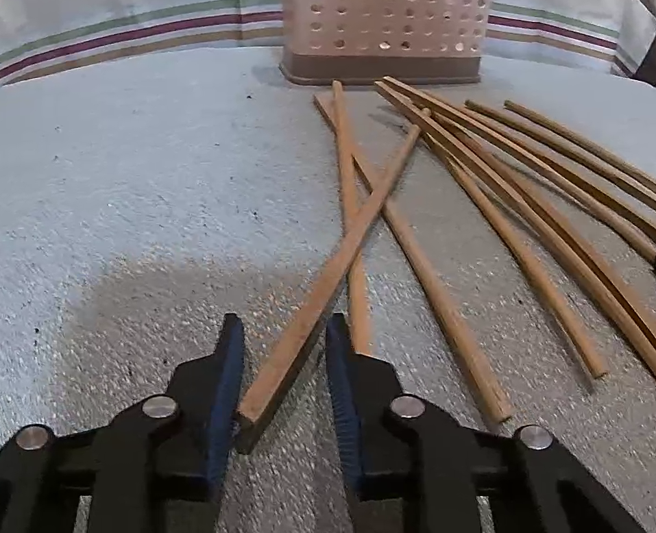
Which one's nearer, point column 175, row 471 or point column 346, row 332?
=> Point column 175, row 471
Let me know the depth of point column 68, row 7.
=> 14.6 inches
Need depth of point column 296, row 299 from the camera.
=> 5.7 inches
